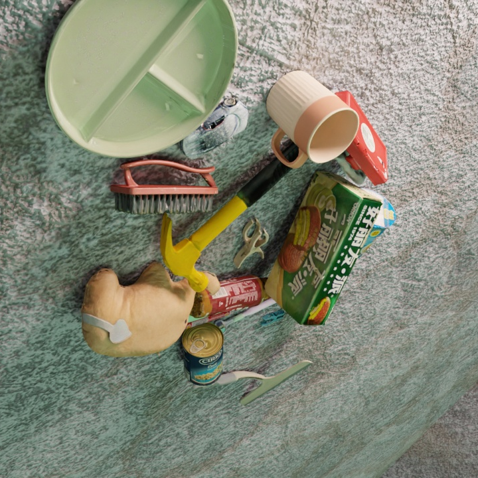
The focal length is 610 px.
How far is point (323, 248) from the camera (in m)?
0.987
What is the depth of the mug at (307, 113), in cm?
82.6
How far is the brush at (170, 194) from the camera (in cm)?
80.1
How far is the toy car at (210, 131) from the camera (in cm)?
79.6
